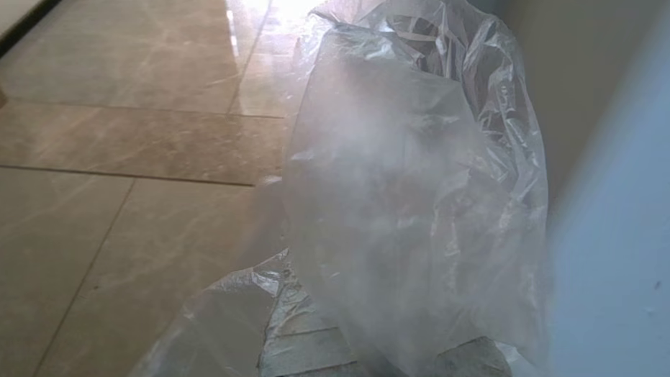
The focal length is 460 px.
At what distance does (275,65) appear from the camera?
1.374m

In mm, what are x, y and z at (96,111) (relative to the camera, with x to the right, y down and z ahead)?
(-630, -203, 1200)

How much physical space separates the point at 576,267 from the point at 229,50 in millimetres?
1249

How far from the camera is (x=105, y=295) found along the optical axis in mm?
833

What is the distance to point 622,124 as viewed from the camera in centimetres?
36.1

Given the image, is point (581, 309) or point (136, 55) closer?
point (581, 309)

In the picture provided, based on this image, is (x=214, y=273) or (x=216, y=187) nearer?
(x=214, y=273)

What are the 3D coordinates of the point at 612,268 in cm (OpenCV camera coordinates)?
(21.3, 6.2, 36.2)

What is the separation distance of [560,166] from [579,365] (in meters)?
0.180

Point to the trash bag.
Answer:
(418, 178)

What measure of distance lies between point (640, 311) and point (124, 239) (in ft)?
2.849

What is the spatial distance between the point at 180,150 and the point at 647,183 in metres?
0.978

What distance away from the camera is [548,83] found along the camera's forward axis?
19.33 inches

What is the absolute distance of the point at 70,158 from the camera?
107.6 centimetres

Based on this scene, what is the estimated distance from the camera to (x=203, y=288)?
85.0 cm

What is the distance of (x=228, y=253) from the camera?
2.975 feet

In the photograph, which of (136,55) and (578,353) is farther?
(136,55)

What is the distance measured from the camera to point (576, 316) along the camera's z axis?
41.1 centimetres
